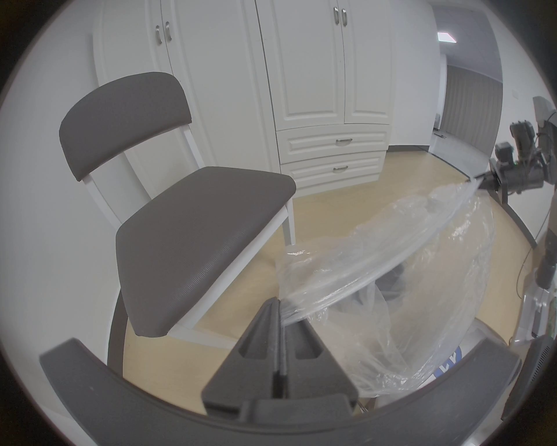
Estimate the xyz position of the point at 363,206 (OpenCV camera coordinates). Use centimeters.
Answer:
(52.9, -10.4, 85.7)

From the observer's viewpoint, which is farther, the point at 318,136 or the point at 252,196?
the point at 318,136

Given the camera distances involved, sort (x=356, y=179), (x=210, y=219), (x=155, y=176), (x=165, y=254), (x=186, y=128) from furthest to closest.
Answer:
(x=356, y=179) > (x=155, y=176) > (x=186, y=128) > (x=210, y=219) > (x=165, y=254)

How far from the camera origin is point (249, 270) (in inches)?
25.89

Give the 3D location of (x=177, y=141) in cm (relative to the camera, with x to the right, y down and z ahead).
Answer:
(-48.3, -39.5, 58.7)

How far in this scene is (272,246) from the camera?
737mm

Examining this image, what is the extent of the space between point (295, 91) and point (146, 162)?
2.703 feet

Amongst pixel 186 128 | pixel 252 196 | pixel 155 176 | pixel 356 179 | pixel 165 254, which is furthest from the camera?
pixel 356 179

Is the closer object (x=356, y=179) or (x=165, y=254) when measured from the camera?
(x=165, y=254)

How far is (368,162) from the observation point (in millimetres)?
908

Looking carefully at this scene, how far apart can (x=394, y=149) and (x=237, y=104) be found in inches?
75.33

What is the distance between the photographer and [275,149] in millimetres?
740

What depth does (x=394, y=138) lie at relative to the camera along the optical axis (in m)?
1.358

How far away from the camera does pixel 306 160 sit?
32.44 inches

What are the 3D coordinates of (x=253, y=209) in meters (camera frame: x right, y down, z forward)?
(-0.042, -0.024, 0.250)

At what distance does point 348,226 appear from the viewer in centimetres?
76.5

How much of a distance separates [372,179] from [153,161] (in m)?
1.437

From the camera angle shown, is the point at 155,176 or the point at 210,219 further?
the point at 155,176

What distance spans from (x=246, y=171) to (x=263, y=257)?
17.15 inches

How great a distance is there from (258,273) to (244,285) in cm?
7.9

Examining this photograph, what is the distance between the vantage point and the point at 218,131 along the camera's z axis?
0.616 metres

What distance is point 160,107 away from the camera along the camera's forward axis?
0.947 ft

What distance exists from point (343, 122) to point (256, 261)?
87.4cm
